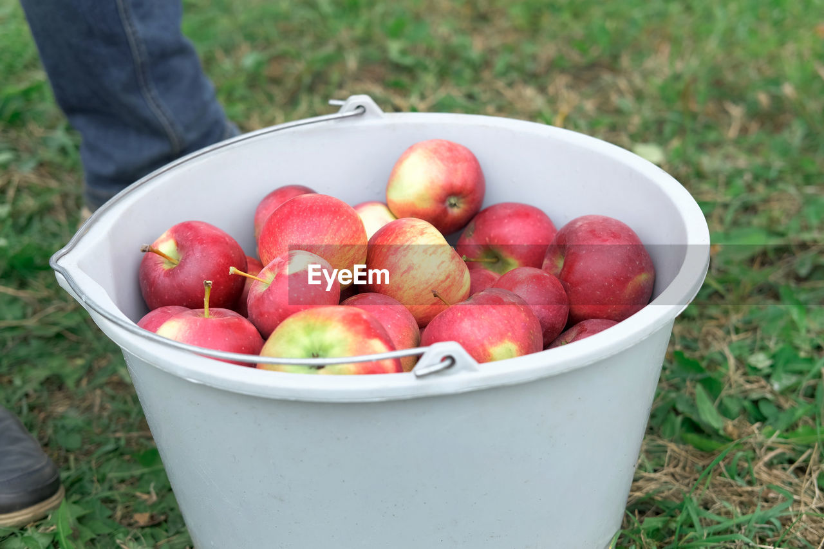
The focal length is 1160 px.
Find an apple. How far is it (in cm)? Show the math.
Location: (329, 341)
Endpoints: (267, 340), (394, 346)
Apparent span = √((394 - 267)² + (346 - 340)²) = 127 px
True span ≈ 6.4 cm
Depth = focal length · true span / apparent span = 1160 · 6.4 / 127 = 58.5 cm
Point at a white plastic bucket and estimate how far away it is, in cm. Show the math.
Location: (397, 422)
Endpoints: (100, 328), (659, 363)
Apparent span = √((659 - 100)² + (363 - 328)²) = 560 px
True span ≈ 27.8 cm
Depth = focal length · true span / apparent span = 1160 · 27.8 / 560 = 57.6 cm
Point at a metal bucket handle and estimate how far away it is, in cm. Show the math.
Location: (427, 355)
Endpoints: (78, 230), (477, 365)
Apparent span = √((477 - 78)² + (365 - 230)²) = 421 px
True span ≈ 19.1 cm
Depth = focal length · true span / apparent span = 1160 · 19.1 / 421 = 52.6 cm
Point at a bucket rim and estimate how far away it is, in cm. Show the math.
Location: (430, 358)
Endpoints: (94, 318), (707, 269)
Apparent span = √((707 - 94)² + (318 - 269)²) = 615 px
True span ≈ 28.9 cm
Depth = focal length · true span / apparent span = 1160 · 28.9 / 615 = 54.5 cm
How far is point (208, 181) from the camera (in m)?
0.76
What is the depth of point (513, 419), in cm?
54.6
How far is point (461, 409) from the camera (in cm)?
53.6
